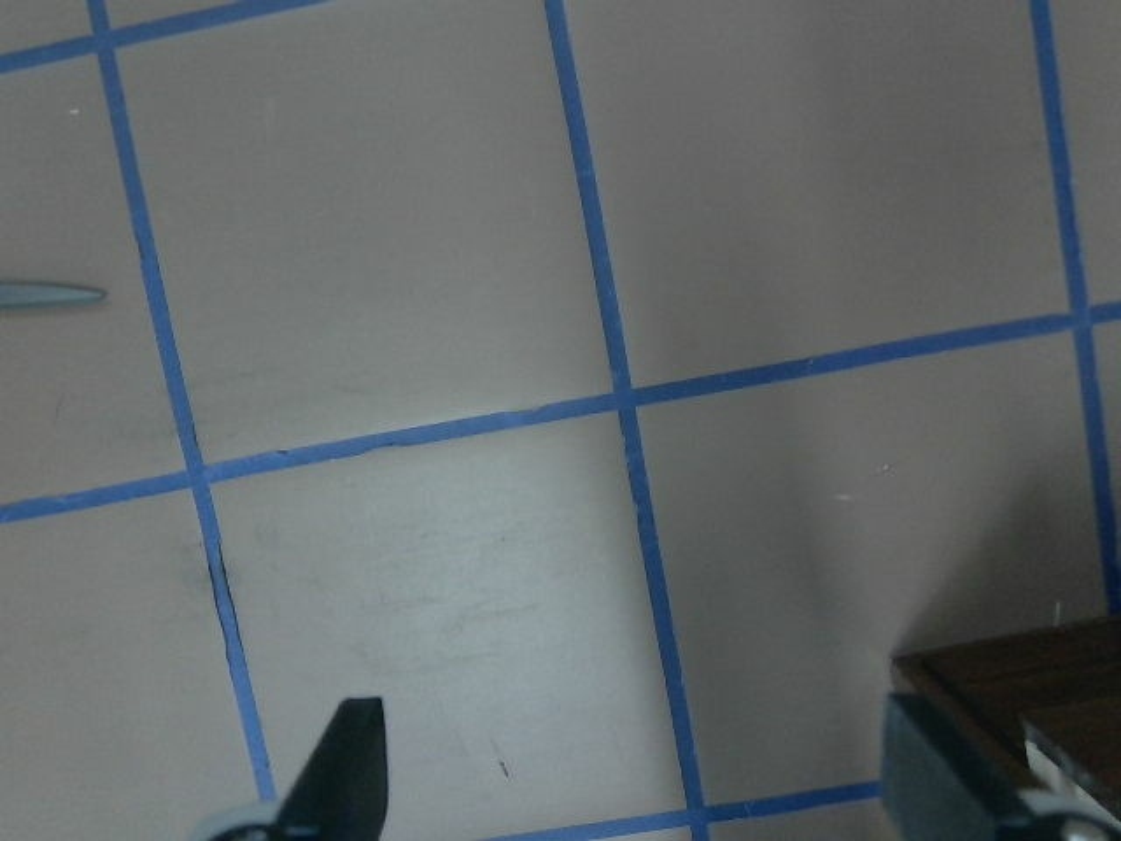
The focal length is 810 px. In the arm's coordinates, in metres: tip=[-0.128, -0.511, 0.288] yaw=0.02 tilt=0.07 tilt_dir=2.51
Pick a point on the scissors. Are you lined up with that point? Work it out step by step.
Scissors: pixel (18, 293)
Where the gripper would land: (616, 494)
Error right in the picture ≈ -0.329 m
Error up in the picture ≈ 0.113 m
Picture right, in the arm's axes = (cos(yaw), sin(yaw)) = (cos(0.02), sin(0.02)) = (1.000, 0.020)
Picture up, in the arm's axes = (-sin(yaw), cos(yaw)) = (-0.020, 1.000)
Move = error right · picture right + error up · picture up = -0.329 · (1.000, 0.020) + 0.113 · (-0.020, 1.000) = (-0.331, 0.106) m
New position = tip + move = (-0.128, -0.511) + (-0.331, 0.106) = (-0.459, -0.405) m
Length of the move = √((-0.331)² + 0.106²) = 0.348 m
Lined up (within 0.02 m)? 0.348 ≥ 0.02, so no
